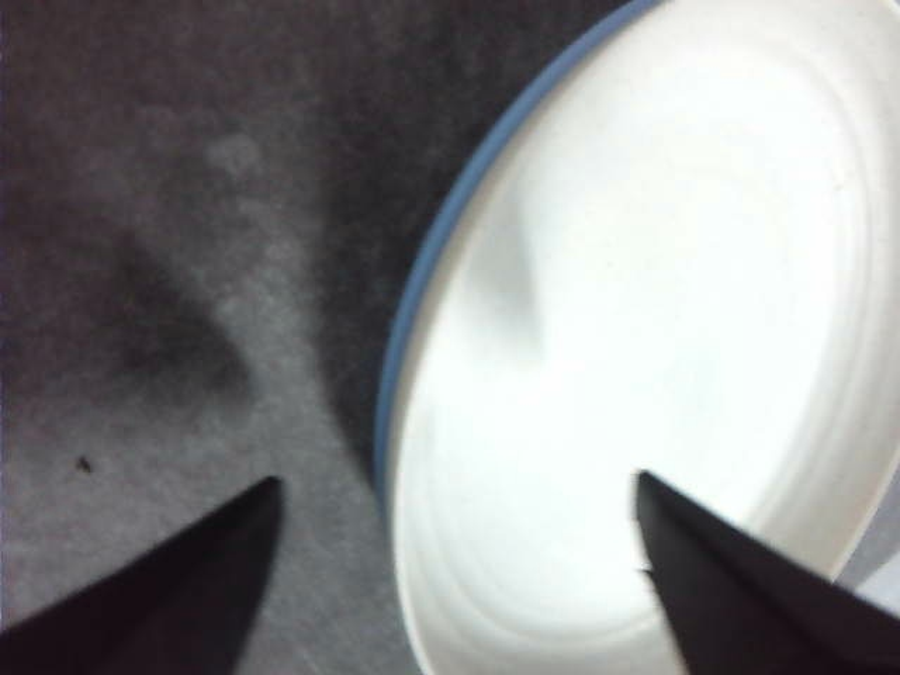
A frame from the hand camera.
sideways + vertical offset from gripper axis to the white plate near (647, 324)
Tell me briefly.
Move the gripper 5.0 cm to the right and 1.3 cm up.
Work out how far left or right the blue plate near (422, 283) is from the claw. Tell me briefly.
About 0.8 cm to the left, I think.
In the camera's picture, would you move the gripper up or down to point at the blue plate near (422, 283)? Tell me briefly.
Looks like up.
